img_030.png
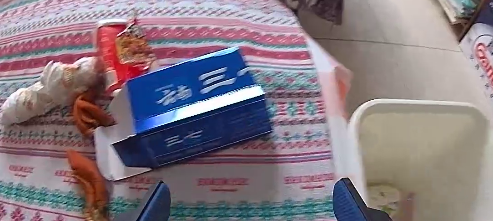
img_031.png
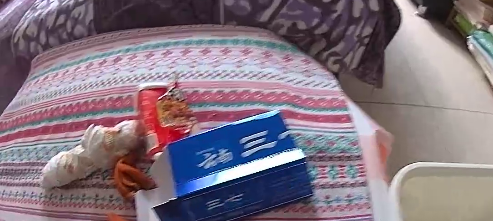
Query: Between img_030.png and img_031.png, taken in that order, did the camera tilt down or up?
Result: up
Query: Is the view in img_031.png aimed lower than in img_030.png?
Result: no
